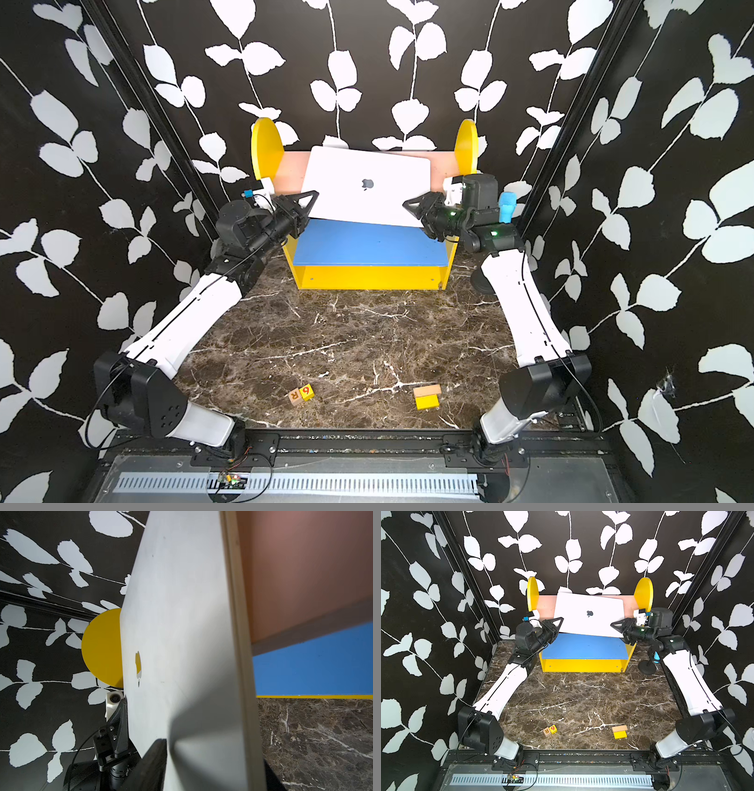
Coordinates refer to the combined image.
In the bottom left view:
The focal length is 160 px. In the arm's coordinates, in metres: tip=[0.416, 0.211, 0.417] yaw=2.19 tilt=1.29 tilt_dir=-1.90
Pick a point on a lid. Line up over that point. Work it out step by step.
Lid: at (184, 632)
Going straight down, the gripper lands at: (201, 744)
Error right in the picture ≈ 0.031 m, ignoring height (the point only appears left of the landing spot because of the viewpoint)
Error up in the picture ≈ 0.049 m
Picture right, in the arm's axes = (cos(yaw), sin(yaw)) = (cos(2.19), sin(2.19)) = (-0.580, 0.814)
Picture up, in the arm's axes = (-sin(yaw), cos(yaw)) = (-0.814, -0.580)
Move = error right × picture right + error up × picture up = 0.031 × (-0.580, 0.814) + 0.049 × (-0.814, -0.580) = (-0.058, -0.003) m
Target = tip + move = (0.416, 0.211) + (-0.058, -0.003) = (0.358, 0.208) m
Length of the move = √((-0.058)² + (-0.003)²) = 0.058 m
Already lined up (within 0.02 m)? 0.058 ≥ 0.02, so no
